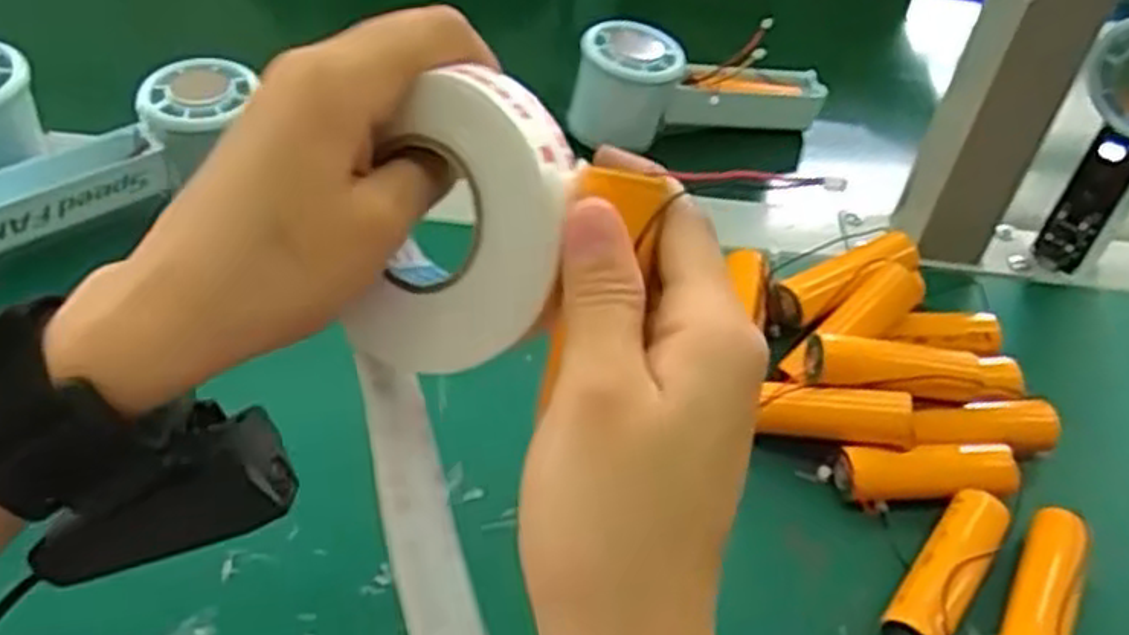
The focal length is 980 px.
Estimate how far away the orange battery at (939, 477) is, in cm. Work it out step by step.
Edge pixels: (833, 475), (1021, 473)
Actual span ≈ 7.7 cm
Span in pixels = √((1021 - 833)² + (475 - 473)²) = 188 px
Depth = focal length × actual span / span in pixels = 980 × 7.7 / 188 = 40.1 cm
